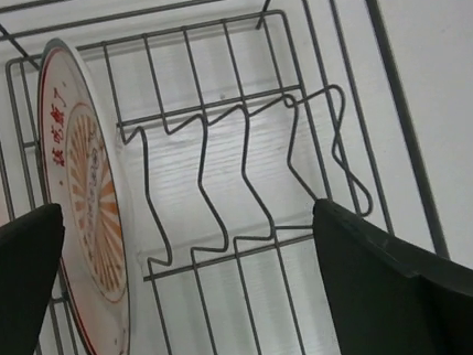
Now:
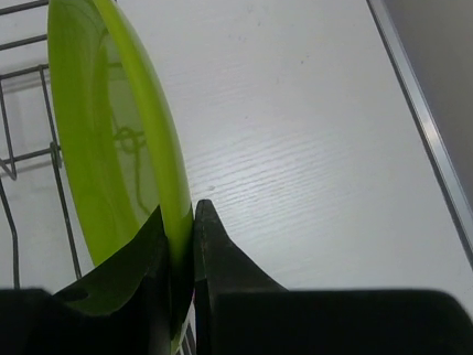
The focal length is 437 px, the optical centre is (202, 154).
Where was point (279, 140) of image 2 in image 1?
[421, 101]
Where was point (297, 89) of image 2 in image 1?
[437, 56]
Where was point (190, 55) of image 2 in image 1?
[345, 17]
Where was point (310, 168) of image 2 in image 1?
[446, 126]
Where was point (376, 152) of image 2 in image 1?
out of view
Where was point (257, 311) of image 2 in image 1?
on the gripper
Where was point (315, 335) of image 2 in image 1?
on the gripper
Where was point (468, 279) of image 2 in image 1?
out of view
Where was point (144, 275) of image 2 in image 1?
on the gripper
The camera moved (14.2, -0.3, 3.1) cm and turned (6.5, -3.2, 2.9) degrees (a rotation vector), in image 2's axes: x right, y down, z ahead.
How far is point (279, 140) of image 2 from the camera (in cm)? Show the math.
Match in image 1: (421, 101)
Lens distortion: small
Corrected for the turn = (421, 101) rotated by (-6.5, 3.2, -2.9) degrees = (449, 138)
Parallax in x = 449 - 279 = 170 px
Pixels from centre = 449 - 202 = 247 px
Depth = (focal length * move right - pixels from centre * move ahead) / parallax = (437 * 14.2 - 247 * 3.1) / 170 = (6205.4 - 765.7) / 170 = 5439.7 / 170 = 32.0 cm
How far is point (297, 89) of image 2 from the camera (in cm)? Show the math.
Match in image 1: (437, 56)
Lens distortion: small
Corrected for the turn = (437, 56) rotated by (-6.5, 3.2, -2.9) degrees = (460, 92)
Parallax in x = 460 - 297 = 163 px
Pixels from centre = 460 - 202 = 258 px
Depth = (focal length * move right - pixels from centre * move ahead) / parallax = (437 * 14.2 - 258 * 3.1) / 163 = (6205.4 - 799.8) / 163 = 5405.6 / 163 = 33.2 cm
